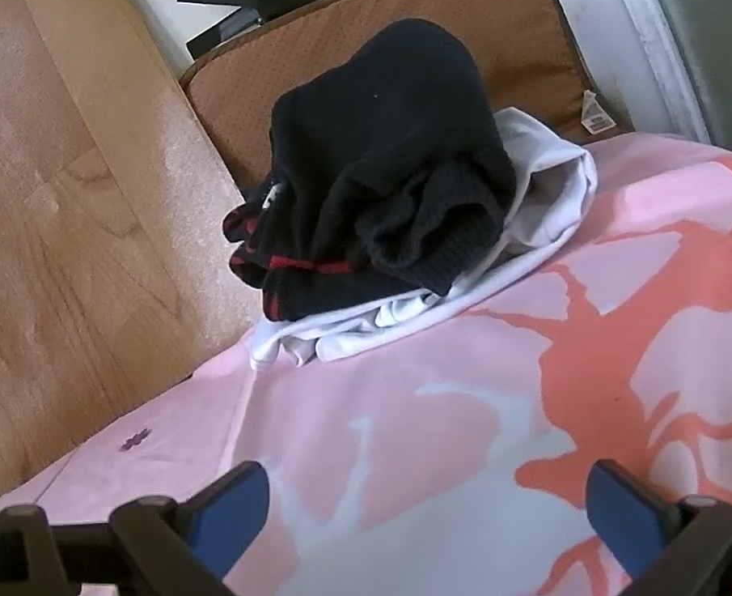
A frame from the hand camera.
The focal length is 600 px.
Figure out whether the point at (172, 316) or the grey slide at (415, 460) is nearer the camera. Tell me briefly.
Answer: This image doesn't seem to have a grey slide in it.
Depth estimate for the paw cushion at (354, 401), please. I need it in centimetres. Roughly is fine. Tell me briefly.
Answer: I'd need a view that shows the paw cushion, and this one doesn't.
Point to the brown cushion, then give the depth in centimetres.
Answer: (405, 1), 39 cm
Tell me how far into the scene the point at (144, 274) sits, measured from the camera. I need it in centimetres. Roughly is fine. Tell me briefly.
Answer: 44 cm, roughly.
